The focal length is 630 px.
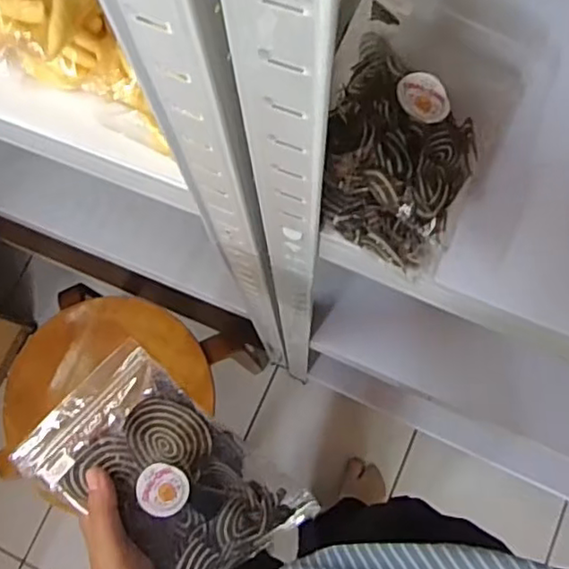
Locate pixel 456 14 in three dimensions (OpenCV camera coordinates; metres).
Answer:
(0.103, -0.161, 0.379)

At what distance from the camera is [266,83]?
218 mm

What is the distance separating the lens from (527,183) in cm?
36.2

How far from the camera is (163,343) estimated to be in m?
0.883

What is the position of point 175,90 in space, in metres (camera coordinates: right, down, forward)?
(-0.043, -0.076, 0.243)

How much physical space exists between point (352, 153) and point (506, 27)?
0.486 ft

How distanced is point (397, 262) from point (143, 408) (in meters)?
0.166

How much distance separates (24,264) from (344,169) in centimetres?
127.9

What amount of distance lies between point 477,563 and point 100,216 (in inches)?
25.92

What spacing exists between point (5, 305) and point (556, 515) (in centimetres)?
124.6

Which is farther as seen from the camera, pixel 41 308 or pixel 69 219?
pixel 41 308

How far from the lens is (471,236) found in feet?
1.166

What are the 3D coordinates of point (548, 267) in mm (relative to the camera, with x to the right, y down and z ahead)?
(143, -9, 353)

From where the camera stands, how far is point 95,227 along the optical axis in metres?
0.842

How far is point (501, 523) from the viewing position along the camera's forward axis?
1282mm

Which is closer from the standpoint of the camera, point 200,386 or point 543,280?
point 543,280

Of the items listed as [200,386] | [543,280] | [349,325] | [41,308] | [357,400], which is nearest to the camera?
[543,280]

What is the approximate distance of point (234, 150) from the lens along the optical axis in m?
0.283

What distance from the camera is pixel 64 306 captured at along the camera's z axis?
97.1 centimetres

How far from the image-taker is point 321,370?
124.3 centimetres

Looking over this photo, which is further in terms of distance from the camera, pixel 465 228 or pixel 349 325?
pixel 349 325

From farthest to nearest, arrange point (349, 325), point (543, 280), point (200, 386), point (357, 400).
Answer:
point (357, 400) > point (200, 386) > point (349, 325) > point (543, 280)

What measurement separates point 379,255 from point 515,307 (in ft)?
0.256
